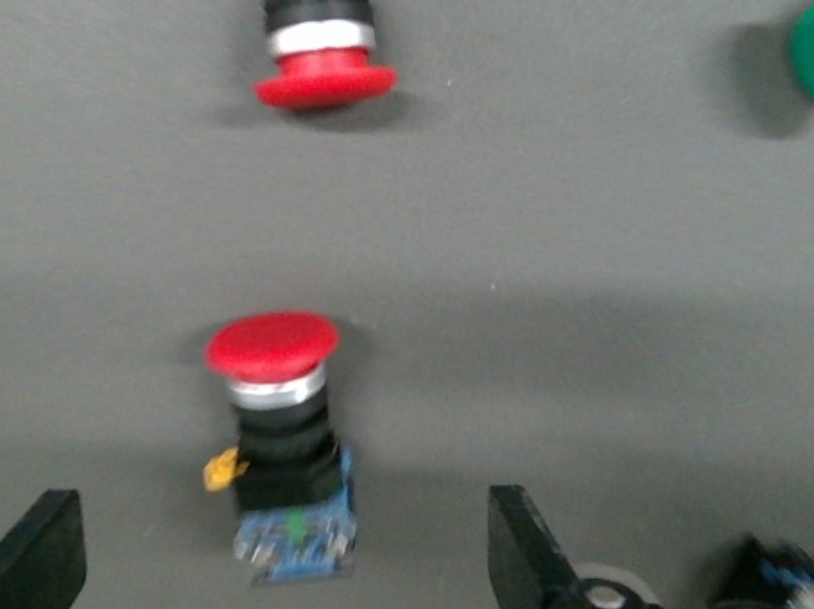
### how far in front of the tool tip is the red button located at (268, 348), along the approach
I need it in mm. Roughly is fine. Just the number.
40

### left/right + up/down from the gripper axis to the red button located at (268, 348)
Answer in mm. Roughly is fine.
left 8, up 37

